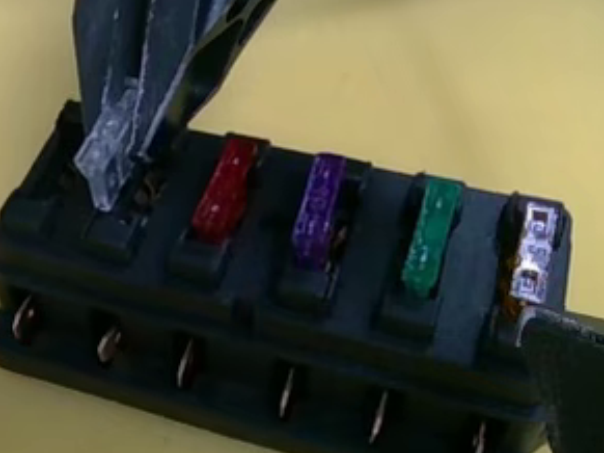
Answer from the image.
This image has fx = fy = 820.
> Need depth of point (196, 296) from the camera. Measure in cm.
It's about 13.3 centimetres away.
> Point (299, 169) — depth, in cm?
Somewhere near 15.1 centimetres.
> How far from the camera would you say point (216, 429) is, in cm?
Roughly 14.4 centimetres from the viewpoint.
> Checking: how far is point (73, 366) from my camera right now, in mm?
The camera is 144 millimetres from point (73, 366).
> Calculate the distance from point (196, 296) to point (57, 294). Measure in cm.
My estimate is 2.6 centimetres.
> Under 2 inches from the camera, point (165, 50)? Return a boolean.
false
